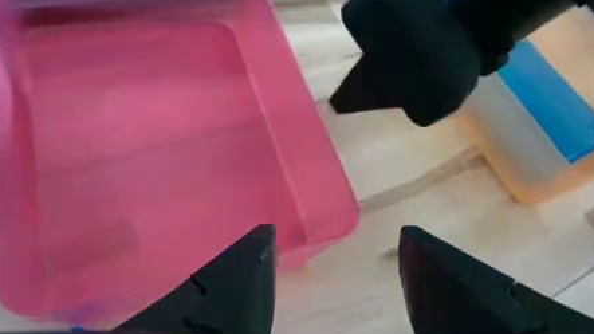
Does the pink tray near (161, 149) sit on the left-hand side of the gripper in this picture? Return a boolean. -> True
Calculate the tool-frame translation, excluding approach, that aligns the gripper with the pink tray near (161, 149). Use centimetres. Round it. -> Left by 11 centimetres / down by 4 centimetres.
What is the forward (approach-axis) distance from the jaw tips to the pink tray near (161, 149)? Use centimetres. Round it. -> Around 21 centimetres.
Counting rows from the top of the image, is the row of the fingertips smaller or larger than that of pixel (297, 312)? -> Smaller.
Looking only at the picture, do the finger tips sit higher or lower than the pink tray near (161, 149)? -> Lower.
